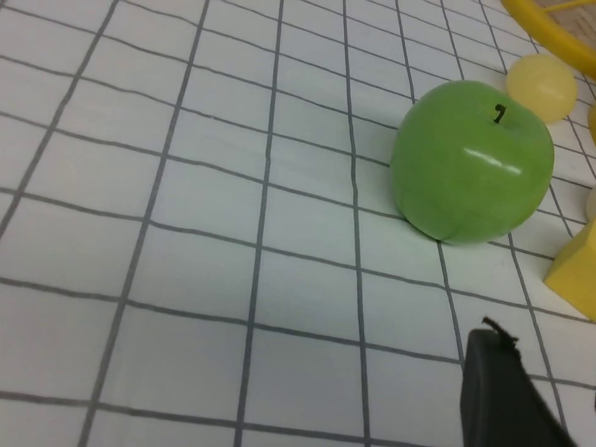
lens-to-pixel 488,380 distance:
9.3 centimeters
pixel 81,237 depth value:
22.1 centimeters
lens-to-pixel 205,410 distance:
19.2 centimeters
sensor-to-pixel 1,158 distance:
23.3 centimeters
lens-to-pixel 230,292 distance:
22.6 centimeters
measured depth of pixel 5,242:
21.0 centimeters
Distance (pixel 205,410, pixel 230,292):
4.9 centimeters
